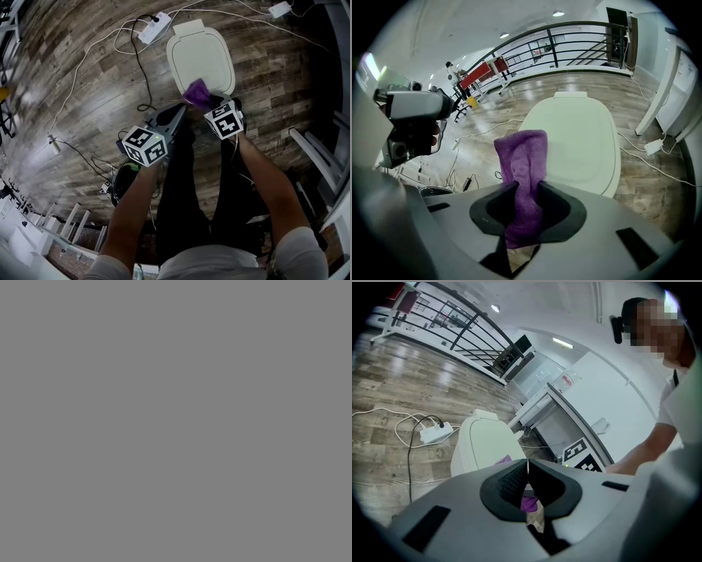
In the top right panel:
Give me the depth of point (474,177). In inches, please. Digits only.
26.2
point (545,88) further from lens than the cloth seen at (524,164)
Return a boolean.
True
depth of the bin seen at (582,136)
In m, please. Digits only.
0.128
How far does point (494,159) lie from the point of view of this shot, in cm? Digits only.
71.0
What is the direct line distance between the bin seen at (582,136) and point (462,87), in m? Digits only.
2.846
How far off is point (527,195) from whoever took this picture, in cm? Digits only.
9.7
